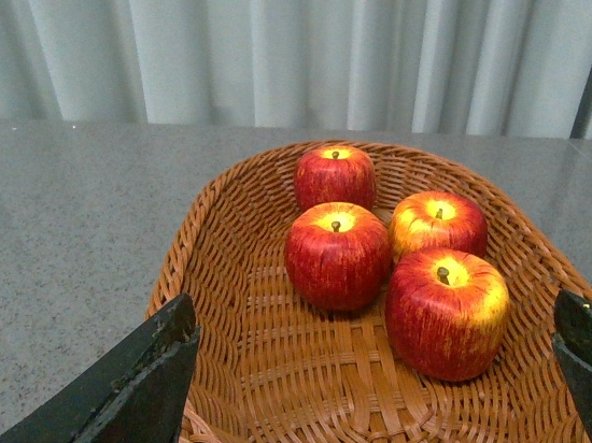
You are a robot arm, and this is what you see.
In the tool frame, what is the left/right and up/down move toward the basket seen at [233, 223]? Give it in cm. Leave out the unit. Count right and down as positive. [-8.4, 11.2]
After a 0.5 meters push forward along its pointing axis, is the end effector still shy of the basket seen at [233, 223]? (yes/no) No
